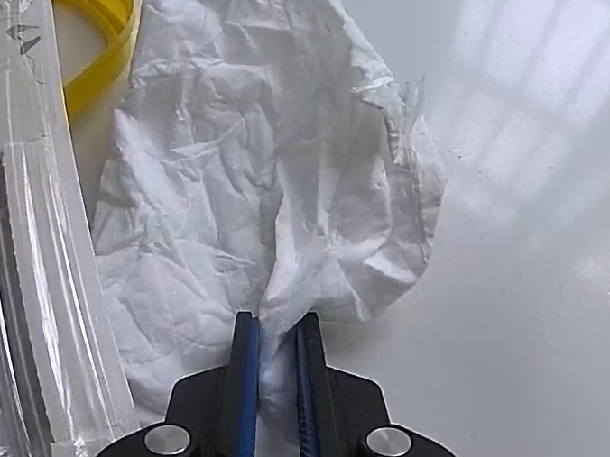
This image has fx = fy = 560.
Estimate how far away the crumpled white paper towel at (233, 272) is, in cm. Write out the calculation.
Actual size ≈ 7.2 cm
Endpoints: (94, 251), (398, 298)
Apparent size = √((398 − 94)² + (298 − 251)²) = 308 px
Distance from the camera = focal length × actual size / apparent size = 560 × 7.2 / 308 = 13.1 cm
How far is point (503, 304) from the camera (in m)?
0.13
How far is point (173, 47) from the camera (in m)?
0.14
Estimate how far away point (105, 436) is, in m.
0.10
